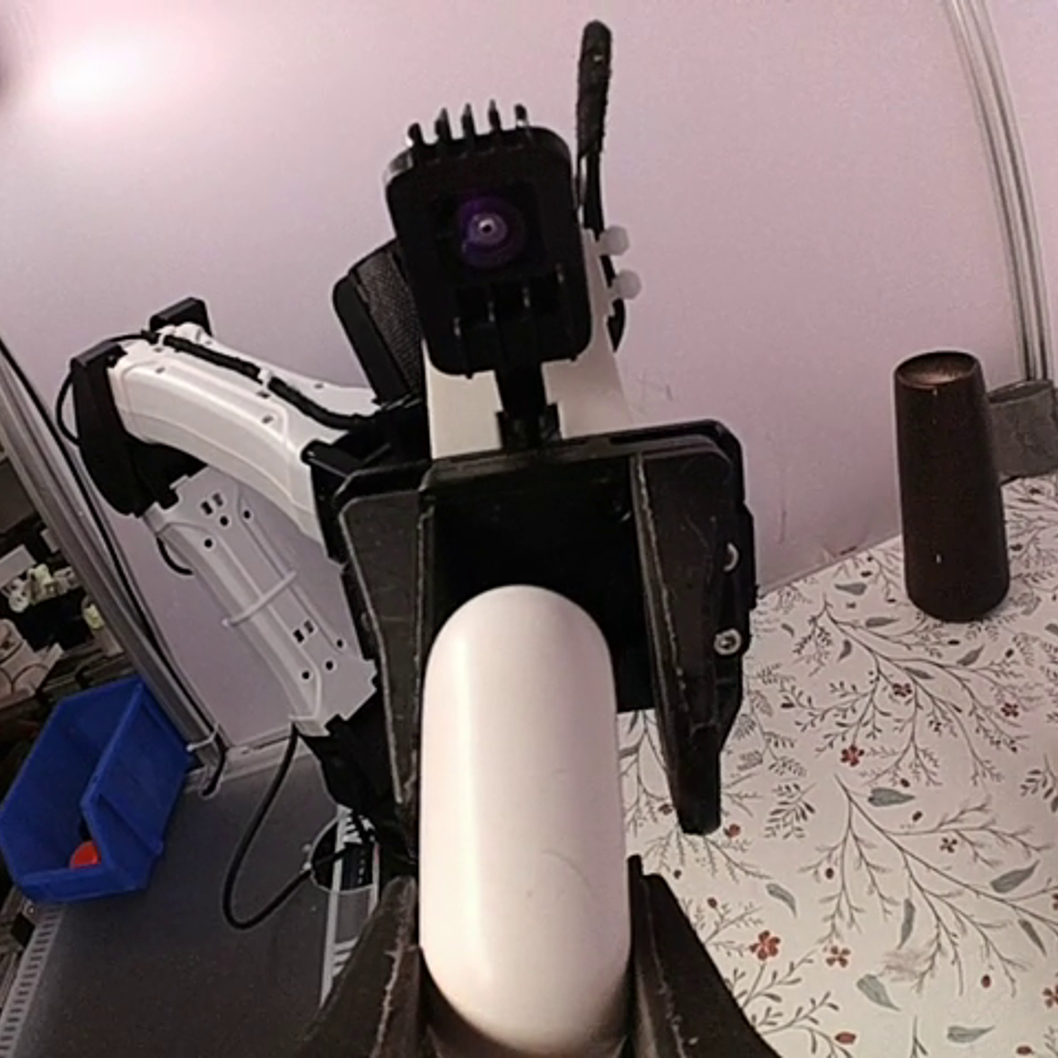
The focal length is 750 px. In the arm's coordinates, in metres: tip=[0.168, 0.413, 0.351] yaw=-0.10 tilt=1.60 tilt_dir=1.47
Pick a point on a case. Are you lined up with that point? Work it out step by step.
Case: pixel (521, 814)
Going straight down, the gripper lands at: (528, 910)
Error right in the picture: about 0.009 m
Error up in the picture: about -0.008 m, after correcting for the viewing angle (in raw pixels, the point is above the landing spot)
Picture right, in the arm's axes = (cos(yaw), sin(yaw)) = (cos(-0.10), sin(-0.10)) = (0.995, -0.100)
Picture up, in the arm's axes = (-sin(yaw), cos(yaw)) = (0.100, 0.995)
Move = error right * picture right + error up * picture up = 0.009 * (0.995, -0.100) + (-0.008) * (0.100, 0.995) = (0.008, -0.009) m
Goal = tip + move = (0.168, 0.413) + (0.008, -0.009) = (0.176, 0.404) m
Distance to move = sqrt(0.008^2 + (-0.009)^2) = 0.012 m
Lined up (within 0.02 m)? 0.012 < 0.02, so yes
